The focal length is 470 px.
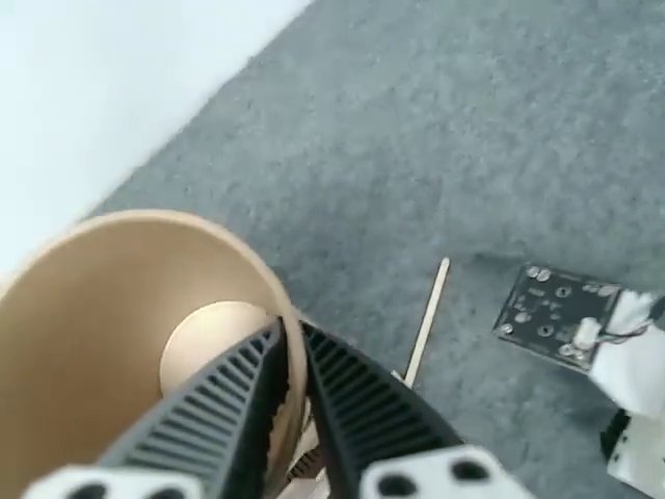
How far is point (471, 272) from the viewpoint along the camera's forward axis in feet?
1.073

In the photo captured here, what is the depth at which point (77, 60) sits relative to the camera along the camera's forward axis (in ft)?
1.213

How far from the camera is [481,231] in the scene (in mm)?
337

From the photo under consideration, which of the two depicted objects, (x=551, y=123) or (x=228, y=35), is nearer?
(x=551, y=123)

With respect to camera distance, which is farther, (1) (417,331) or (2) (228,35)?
(2) (228,35)

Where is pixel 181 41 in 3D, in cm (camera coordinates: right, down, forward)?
(-13.5, -19.0, 42.5)

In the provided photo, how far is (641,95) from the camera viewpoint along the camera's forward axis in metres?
0.357

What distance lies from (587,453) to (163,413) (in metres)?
0.271

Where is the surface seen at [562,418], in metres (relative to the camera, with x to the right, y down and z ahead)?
(0.138, 0.100, 0.282)

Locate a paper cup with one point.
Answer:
[92, 313]

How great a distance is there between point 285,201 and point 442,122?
0.143m

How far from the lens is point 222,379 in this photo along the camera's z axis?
9.7 centimetres

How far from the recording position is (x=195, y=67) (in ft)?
1.473

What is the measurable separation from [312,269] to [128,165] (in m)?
0.228

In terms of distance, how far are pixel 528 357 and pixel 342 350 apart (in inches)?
9.03

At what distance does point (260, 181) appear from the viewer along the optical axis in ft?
1.292

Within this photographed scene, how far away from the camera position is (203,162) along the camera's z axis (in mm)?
414

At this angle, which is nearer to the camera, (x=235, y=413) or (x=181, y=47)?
(x=235, y=413)
